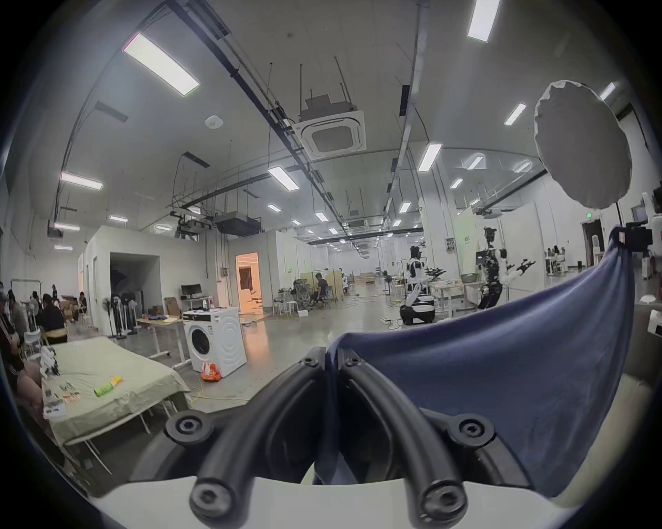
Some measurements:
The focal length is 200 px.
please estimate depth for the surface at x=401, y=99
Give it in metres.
3.553 m

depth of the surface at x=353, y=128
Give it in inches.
97.6 in

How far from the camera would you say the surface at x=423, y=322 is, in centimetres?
353.5 cm

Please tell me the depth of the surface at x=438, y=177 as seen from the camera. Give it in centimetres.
542.9 cm

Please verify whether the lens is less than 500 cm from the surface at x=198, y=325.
yes

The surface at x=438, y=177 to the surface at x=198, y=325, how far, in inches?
283.7 in

